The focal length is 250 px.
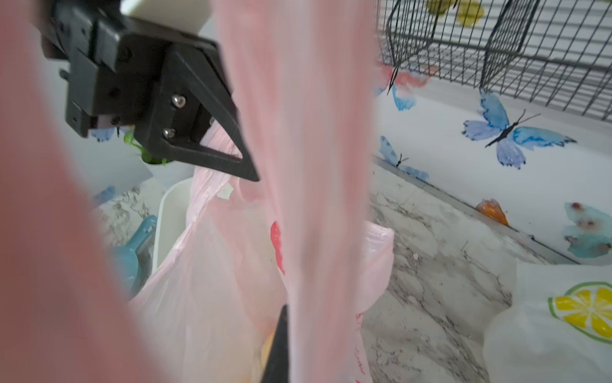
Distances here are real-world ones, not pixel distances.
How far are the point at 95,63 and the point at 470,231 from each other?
21.86 inches

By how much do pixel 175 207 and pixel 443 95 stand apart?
0.556 metres

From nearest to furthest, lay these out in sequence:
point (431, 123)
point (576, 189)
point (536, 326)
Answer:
point (536, 326)
point (576, 189)
point (431, 123)

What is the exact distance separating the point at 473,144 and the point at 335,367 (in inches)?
19.86

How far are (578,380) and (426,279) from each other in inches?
6.84

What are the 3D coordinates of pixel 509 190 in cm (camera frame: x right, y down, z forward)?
(36.2, -0.4, 46.9)

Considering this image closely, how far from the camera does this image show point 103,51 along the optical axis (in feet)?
0.326

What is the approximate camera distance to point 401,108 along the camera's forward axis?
1.775ft

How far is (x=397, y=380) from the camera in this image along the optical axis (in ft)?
1.120

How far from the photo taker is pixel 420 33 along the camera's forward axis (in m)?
0.424

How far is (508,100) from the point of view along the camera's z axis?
402 millimetres

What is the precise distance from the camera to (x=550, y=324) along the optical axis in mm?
313

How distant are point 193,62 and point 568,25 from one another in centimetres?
43.4

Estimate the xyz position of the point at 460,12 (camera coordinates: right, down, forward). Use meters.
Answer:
(0.230, -0.251, 0.375)

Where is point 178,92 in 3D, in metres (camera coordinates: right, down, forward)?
(-0.065, -0.048, 0.122)

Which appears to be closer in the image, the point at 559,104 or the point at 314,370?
the point at 314,370

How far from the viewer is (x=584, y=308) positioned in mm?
301

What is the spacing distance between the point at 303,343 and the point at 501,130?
1.638 ft

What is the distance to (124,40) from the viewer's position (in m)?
0.095

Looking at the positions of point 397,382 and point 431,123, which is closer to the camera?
point 397,382

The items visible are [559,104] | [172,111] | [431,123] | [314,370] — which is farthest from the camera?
[431,123]

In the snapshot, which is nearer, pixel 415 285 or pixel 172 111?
pixel 172 111

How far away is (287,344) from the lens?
74 mm
